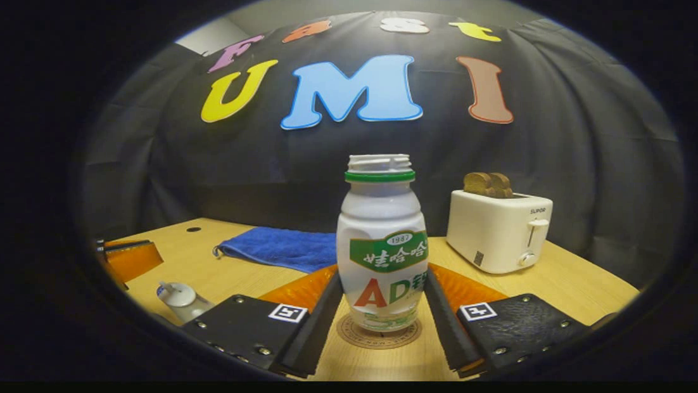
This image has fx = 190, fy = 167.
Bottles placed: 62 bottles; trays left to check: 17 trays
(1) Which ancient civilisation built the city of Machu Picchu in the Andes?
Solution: The Inca
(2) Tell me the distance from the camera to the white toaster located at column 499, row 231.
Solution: 21.7 cm
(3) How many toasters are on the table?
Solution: One
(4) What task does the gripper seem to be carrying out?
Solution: It seems to be gripping or placing a white bottle on a round mat.
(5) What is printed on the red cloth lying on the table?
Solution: The cloth on the table is blue, not red, and no print can be seen on it.
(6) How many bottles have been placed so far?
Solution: 62 bottles
